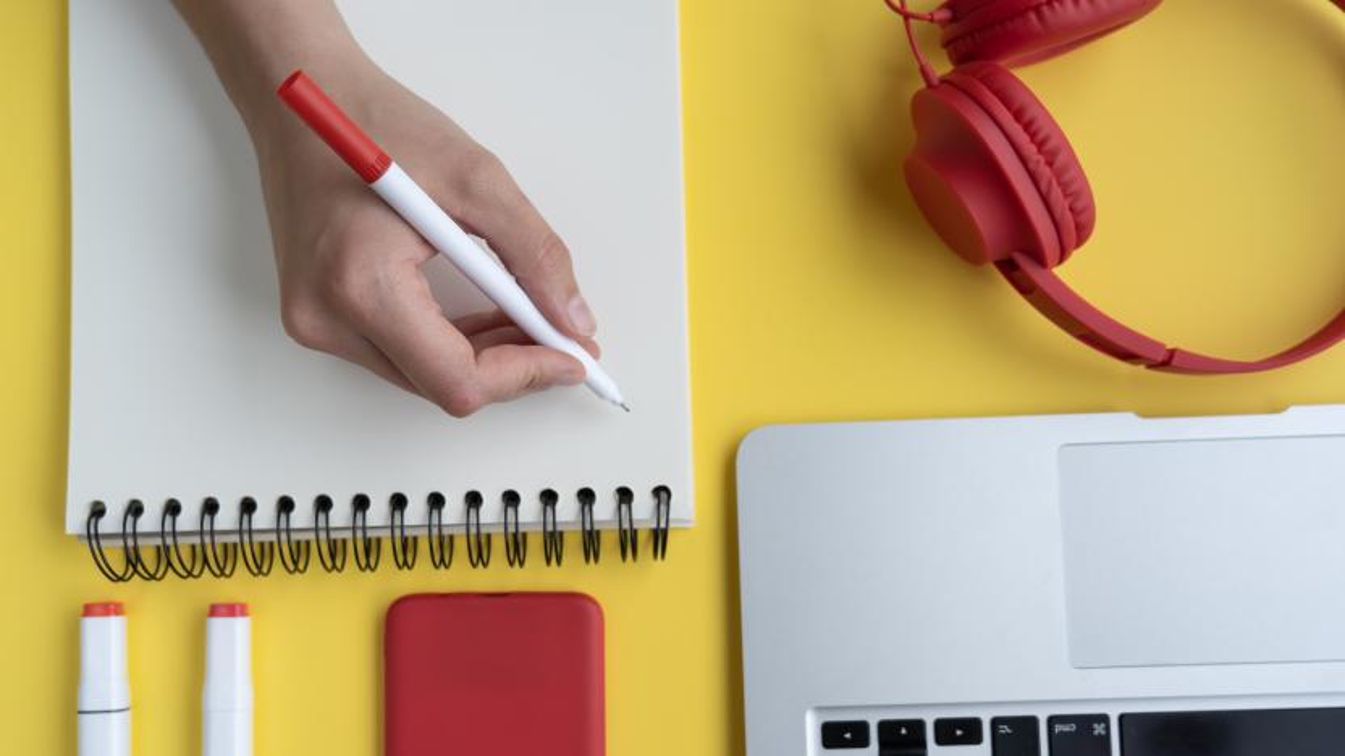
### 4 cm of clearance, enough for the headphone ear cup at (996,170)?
No

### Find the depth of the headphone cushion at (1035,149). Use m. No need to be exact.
That's 0.55 m.

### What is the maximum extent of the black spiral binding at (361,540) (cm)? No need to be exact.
around 19 cm

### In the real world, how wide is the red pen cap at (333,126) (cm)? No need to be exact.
Somewhere near 1 cm.

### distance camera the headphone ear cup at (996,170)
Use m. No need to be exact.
Maybe 0.55 m.

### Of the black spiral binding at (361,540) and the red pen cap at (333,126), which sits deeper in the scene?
Probably the black spiral binding.

